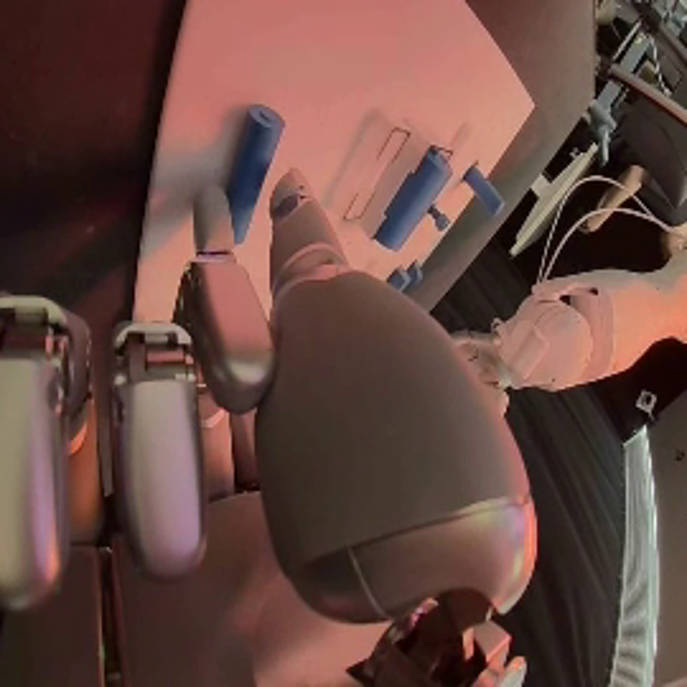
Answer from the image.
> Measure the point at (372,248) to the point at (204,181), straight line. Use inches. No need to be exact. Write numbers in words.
Seven inches
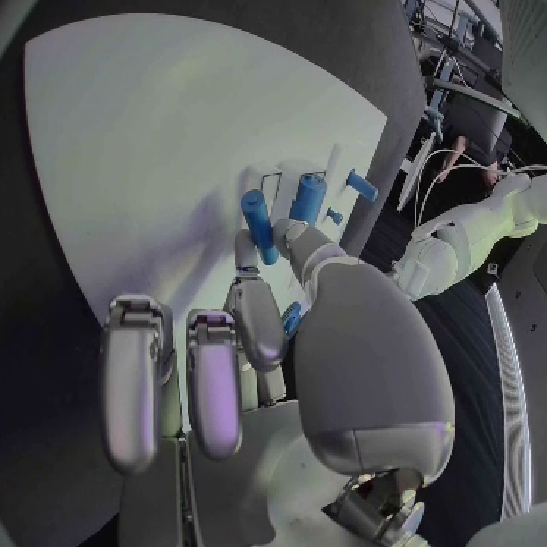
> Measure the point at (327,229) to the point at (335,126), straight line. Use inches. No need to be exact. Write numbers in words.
Five inches
